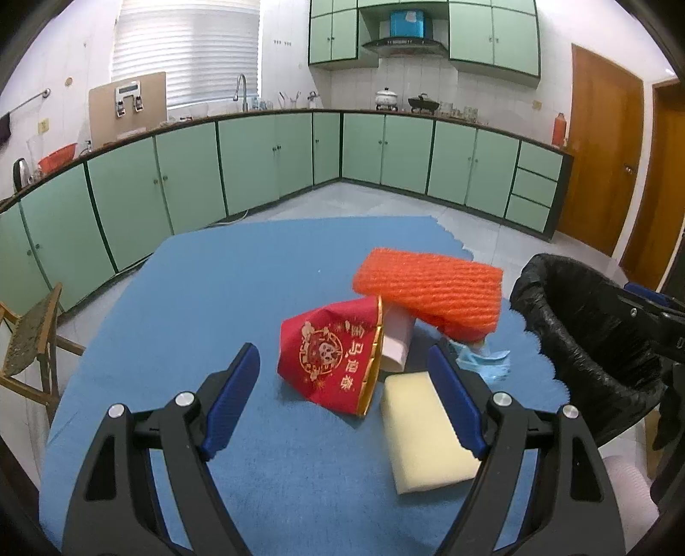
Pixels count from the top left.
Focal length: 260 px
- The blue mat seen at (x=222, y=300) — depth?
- 304 mm, roughly.
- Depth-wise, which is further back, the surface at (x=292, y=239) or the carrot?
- This photo doesn't show any carrot.
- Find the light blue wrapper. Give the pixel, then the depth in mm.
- (x=487, y=359), 159 mm
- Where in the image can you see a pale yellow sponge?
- (x=423, y=432)
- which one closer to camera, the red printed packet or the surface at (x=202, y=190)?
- Should be the red printed packet.
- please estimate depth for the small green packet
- The camera can't see the small green packet from here.
